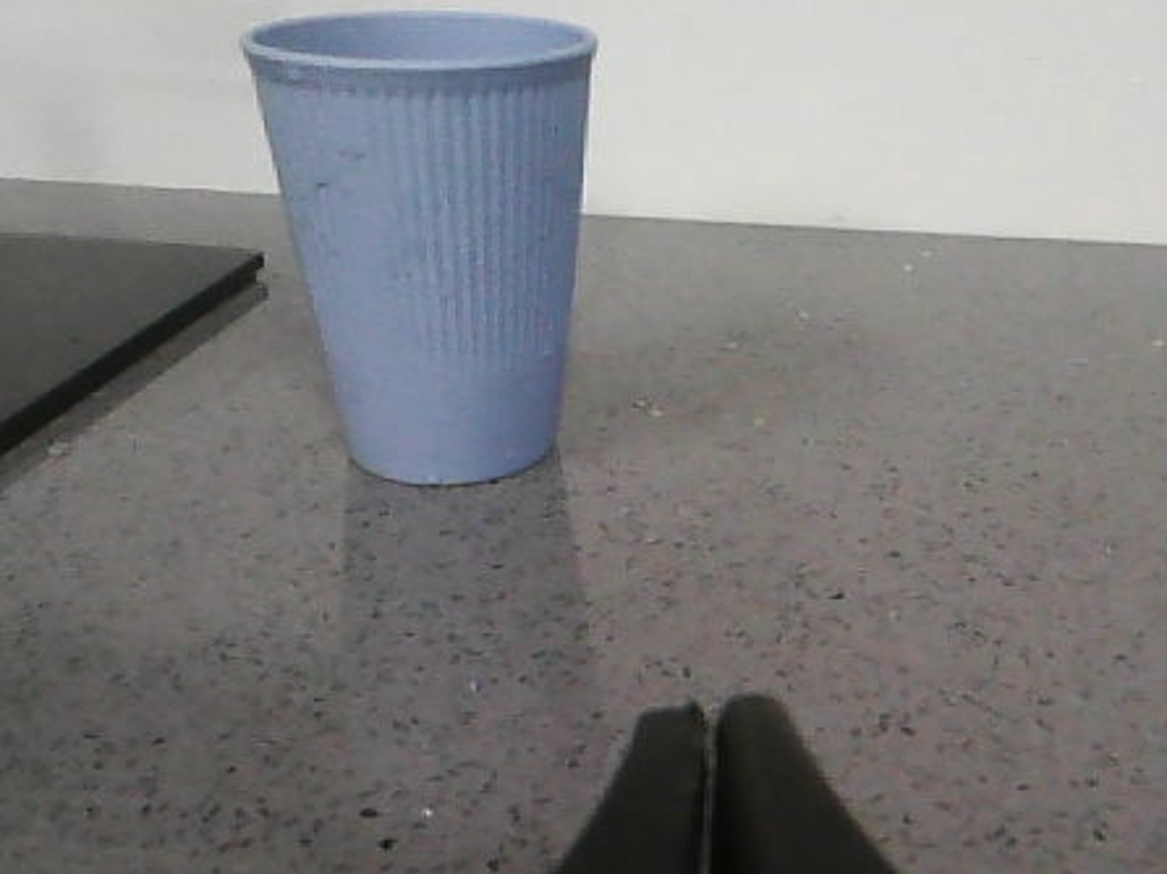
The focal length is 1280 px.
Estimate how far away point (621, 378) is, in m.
0.400
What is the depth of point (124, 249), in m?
0.472
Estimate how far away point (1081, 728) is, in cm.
24.8
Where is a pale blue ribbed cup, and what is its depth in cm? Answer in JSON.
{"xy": [425, 134], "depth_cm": 27.1}
